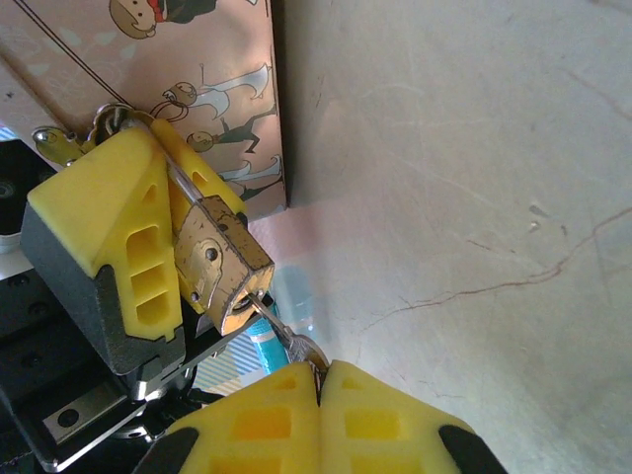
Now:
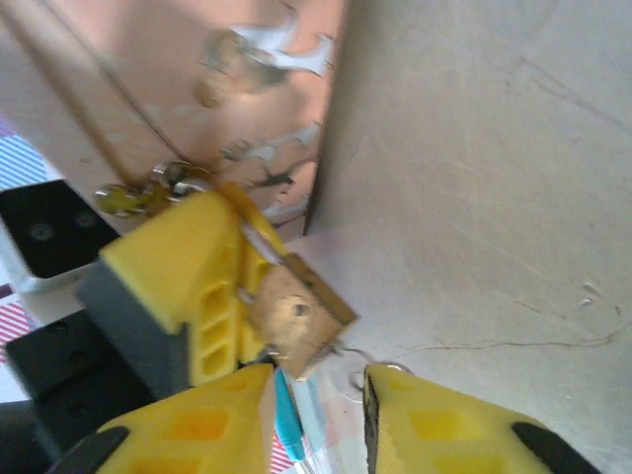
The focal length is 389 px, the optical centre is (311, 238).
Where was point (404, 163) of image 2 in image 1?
[359, 100]
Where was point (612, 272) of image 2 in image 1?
[557, 182]
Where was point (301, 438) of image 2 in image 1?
hidden
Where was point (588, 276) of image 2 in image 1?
[532, 192]
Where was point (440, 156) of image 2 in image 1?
[388, 81]
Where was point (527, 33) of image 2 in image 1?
out of view
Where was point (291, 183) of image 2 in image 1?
[257, 140]
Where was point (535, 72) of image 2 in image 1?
out of view
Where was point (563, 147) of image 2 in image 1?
[498, 32]
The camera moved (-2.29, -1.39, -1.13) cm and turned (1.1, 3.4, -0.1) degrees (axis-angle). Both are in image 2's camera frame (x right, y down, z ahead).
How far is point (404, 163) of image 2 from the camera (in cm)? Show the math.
Same point in image 1: (359, 100)
Lens distortion: small
Without the rotation = (359, 100) rotated by (-1.1, -3.4, 0.1) degrees = (336, 109)
Parallax in x = 336 - 404 = -68 px
Pixels from centre = 336 - 311 = 25 px
Depth = (focal length · move right - pixels from centre · move ahead) / parallax = (389 · (-2.29) - 25 · (-1.13)) / (-68) = (-890.81 - (-28.25)) / (-68) = -862.56 / (-68) = 12.7 cm
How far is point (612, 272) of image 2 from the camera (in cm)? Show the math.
Same point in image 1: (557, 182)
Lens distortion: small
Without the rotation = (557, 182) rotated by (-1.1, -3.4, 0.1) degrees = (525, 192)
Parallax in x = 525 - 612 = -87 px
Pixels from centre = 525 - 311 = 214 px
Depth = (focal length · move right - pixels from centre · move ahead) / parallax = (389 · (-2.29) - 214 · (-1.13)) / (-87) = (-890.81 - (-241.82)) / (-87) = -648.99 / (-87) = 7.5 cm
